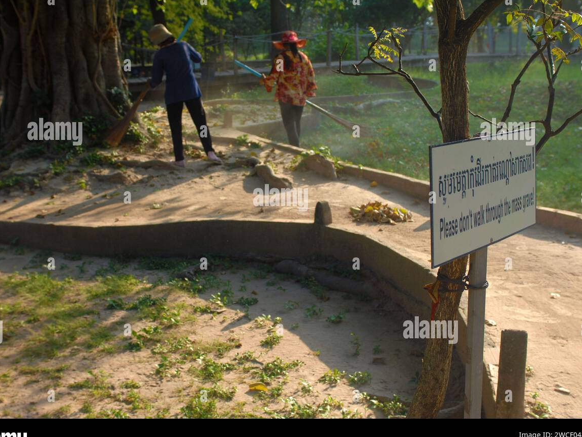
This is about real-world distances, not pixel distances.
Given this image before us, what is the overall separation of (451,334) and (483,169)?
866mm

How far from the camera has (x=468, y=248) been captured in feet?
9.59

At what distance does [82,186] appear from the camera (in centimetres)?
906

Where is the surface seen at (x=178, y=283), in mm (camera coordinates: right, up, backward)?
(-1180, -680, -6677)

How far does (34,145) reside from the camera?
10214 mm

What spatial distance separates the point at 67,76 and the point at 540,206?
24.5ft

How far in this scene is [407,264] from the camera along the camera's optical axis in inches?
233

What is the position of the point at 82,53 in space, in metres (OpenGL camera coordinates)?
(-3.44, 2.73, -10.55)

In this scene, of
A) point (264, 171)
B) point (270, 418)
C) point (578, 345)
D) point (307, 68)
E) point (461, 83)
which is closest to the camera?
point (461, 83)

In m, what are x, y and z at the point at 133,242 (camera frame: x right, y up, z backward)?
(-1.85, -0.29, -7.49)

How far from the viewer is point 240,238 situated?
7.48 metres

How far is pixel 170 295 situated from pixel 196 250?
1.19 metres

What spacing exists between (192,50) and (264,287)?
475 centimetres

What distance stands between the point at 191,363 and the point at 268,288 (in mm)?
1811

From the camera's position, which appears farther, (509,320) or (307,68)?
(307,68)

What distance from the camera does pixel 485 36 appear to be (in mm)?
35579

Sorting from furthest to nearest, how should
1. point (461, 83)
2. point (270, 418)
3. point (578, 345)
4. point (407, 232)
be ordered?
point (407, 232) → point (578, 345) → point (270, 418) → point (461, 83)

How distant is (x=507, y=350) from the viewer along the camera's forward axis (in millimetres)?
3575

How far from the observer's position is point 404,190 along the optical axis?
29.5ft

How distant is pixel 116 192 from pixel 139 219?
4.50ft

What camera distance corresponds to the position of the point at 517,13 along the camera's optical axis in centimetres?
360

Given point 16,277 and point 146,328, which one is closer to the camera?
point 146,328
